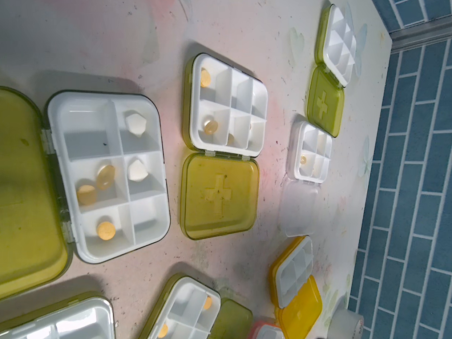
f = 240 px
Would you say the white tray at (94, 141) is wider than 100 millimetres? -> No.
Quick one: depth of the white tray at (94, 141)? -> 5.6 inches.
